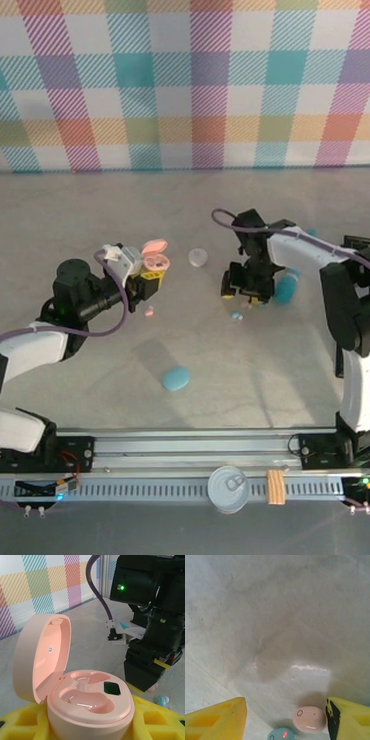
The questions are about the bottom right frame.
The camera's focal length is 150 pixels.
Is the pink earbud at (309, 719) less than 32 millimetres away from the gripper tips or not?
Yes
